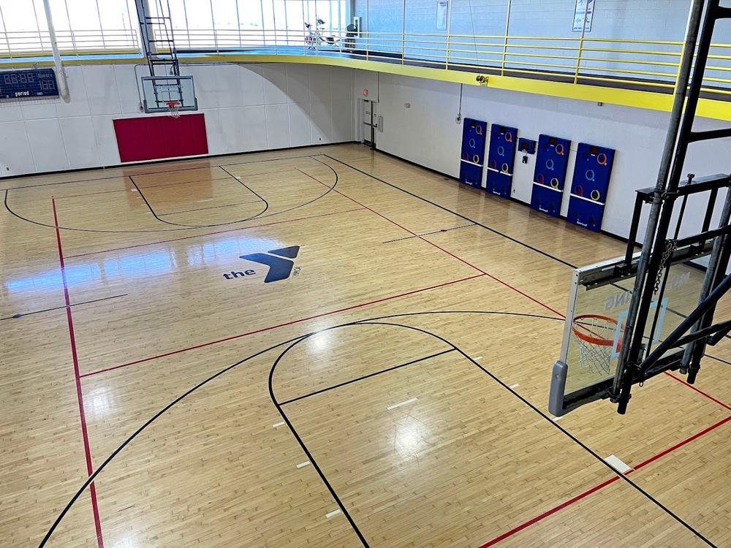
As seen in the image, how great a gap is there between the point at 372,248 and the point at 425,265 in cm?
159

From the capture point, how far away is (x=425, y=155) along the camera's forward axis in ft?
66.1

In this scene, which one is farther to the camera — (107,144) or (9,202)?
(107,144)

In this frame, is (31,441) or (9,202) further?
(9,202)

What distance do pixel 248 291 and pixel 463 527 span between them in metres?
6.62

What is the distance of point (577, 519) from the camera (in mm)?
5891

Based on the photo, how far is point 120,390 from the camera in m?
8.00

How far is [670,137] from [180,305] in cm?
916

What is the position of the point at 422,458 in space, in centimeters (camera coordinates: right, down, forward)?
(71, 232, 678)

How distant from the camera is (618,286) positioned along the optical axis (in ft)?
13.1

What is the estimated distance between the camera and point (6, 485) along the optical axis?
20.9ft

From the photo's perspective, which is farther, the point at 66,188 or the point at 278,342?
the point at 66,188

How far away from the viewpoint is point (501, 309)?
10227 millimetres

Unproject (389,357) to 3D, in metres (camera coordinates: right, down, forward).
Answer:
(0.40, 1.36, 8.77)

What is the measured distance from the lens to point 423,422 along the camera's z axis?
24.2ft

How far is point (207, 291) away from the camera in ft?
36.1

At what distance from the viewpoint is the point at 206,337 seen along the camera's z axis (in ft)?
30.6

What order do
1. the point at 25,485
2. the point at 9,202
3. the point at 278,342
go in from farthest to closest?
the point at 9,202, the point at 278,342, the point at 25,485

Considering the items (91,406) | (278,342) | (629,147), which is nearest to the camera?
(91,406)

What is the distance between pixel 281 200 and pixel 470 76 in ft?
21.6

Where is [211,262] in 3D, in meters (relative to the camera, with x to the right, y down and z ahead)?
(-3.51, -0.26, 12.30)

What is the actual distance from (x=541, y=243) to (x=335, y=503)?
30.3ft

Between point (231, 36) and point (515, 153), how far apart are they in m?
13.2
